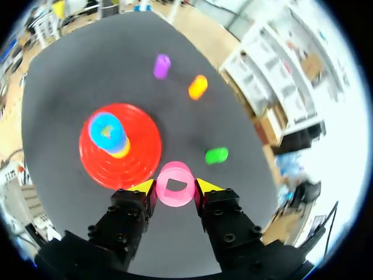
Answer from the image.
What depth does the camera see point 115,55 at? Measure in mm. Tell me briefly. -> The distance from the camera to point 115,55 is 265 millimeters.
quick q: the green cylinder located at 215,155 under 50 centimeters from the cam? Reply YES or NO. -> YES
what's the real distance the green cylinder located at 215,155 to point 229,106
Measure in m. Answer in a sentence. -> The segment joining the green cylinder located at 215,155 and point 229,106 has a length of 0.180 meters.
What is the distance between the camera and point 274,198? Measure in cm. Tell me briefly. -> The distance between the lens and point 274,198 is 34.9 centimeters.
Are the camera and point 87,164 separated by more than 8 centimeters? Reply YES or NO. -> YES
